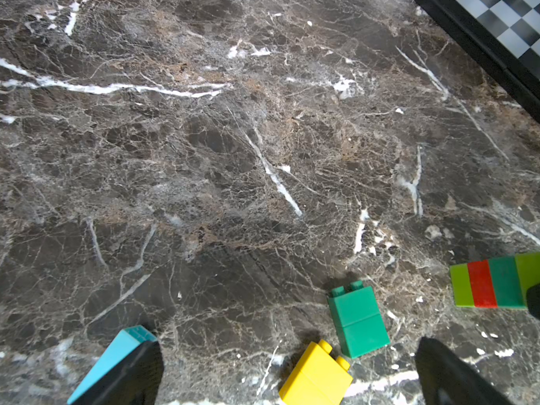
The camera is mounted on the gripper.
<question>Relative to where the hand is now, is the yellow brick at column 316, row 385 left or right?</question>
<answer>right</answer>
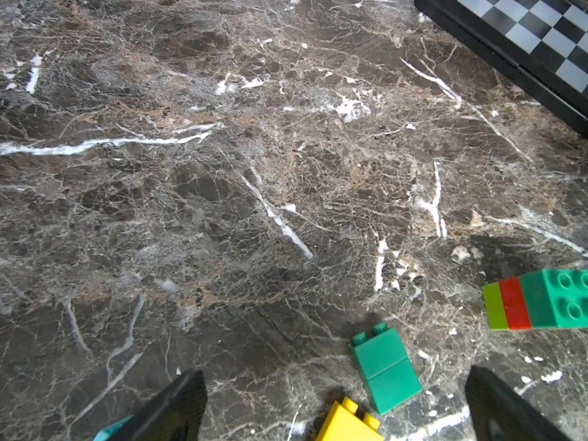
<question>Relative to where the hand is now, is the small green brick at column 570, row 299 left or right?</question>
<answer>right</answer>
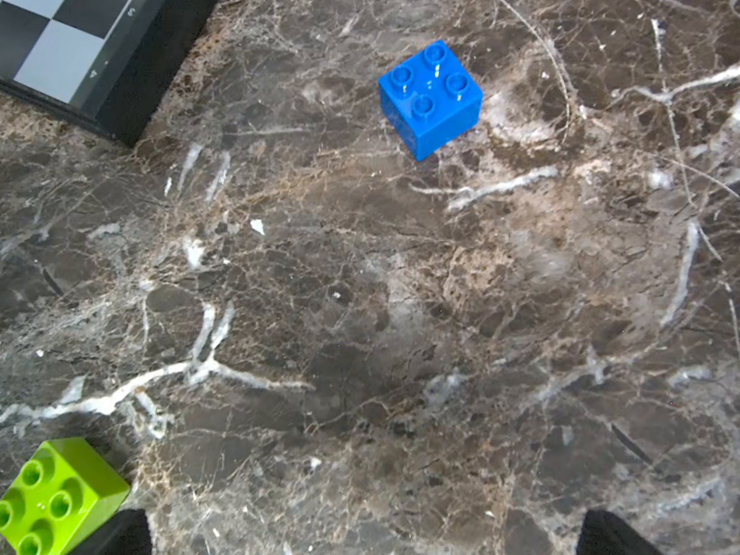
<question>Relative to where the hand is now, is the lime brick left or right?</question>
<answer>left</answer>
